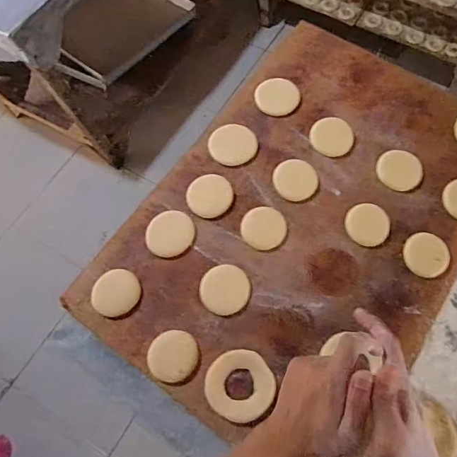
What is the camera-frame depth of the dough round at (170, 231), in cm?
60.5
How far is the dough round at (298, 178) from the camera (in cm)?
63.9
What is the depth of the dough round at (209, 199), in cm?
62.9
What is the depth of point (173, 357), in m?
0.53
